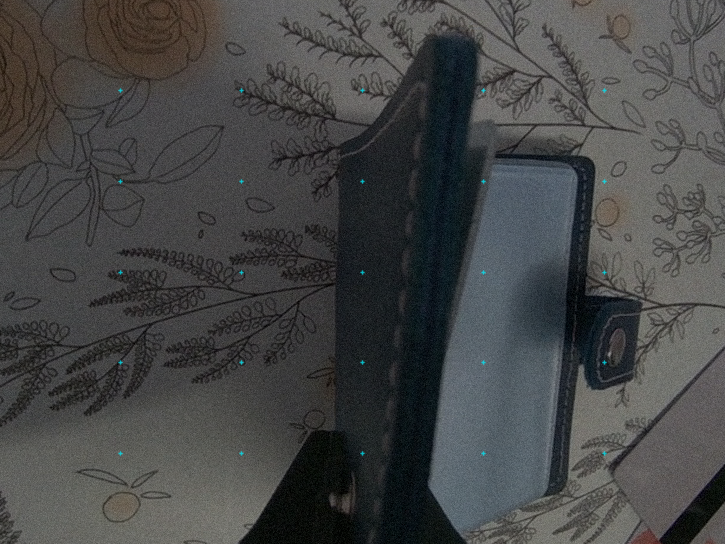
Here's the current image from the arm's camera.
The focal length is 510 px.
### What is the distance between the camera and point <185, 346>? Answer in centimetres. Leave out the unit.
12.4

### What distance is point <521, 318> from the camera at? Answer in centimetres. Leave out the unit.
13.6

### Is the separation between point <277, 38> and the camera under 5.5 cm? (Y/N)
N

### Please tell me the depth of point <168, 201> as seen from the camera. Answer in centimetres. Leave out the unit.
11.9

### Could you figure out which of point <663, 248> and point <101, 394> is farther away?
point <663, 248>

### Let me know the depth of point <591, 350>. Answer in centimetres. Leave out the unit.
13.2

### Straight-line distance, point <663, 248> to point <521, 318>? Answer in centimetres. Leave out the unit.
6.8

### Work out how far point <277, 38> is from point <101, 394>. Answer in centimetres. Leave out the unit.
9.5

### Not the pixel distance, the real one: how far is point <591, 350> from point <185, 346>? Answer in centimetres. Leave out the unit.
10.2

